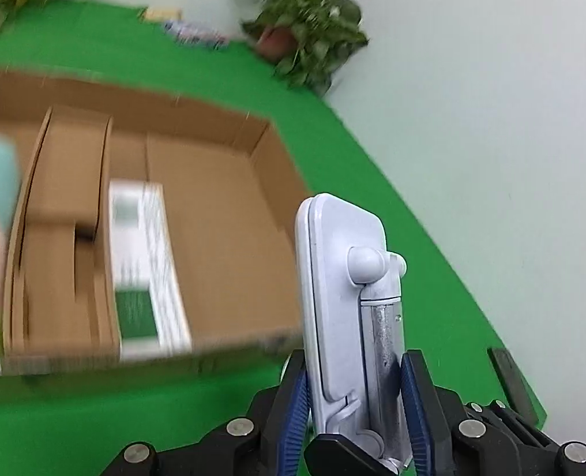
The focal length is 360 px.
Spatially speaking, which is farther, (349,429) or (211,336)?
(211,336)

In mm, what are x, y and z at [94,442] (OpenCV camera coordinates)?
(-150, 137, 194)

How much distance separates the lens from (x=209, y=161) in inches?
19.07

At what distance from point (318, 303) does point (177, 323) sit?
0.181m

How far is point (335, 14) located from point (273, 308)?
96.0 centimetres

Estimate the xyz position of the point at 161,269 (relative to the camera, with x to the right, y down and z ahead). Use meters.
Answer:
(-0.111, 0.024, 0.283)

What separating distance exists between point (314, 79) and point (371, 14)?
301mm

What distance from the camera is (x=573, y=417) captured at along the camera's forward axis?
1.503 ft

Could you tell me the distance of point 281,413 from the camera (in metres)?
0.089

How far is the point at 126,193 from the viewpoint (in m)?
0.315

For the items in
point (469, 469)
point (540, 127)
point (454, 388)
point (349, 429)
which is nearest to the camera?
point (469, 469)

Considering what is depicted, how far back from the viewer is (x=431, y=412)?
83mm

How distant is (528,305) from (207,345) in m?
0.620

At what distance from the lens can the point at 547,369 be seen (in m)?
0.522

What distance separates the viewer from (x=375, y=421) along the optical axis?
0.115 meters

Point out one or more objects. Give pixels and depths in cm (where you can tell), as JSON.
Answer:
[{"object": "green cloth", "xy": [40, 443]}, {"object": "white folding phone stand", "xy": [350, 306], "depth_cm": 12.0}, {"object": "cardboard box", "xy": [220, 236], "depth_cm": 40.0}]

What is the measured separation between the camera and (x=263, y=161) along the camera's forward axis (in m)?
0.515

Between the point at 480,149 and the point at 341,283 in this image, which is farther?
the point at 480,149
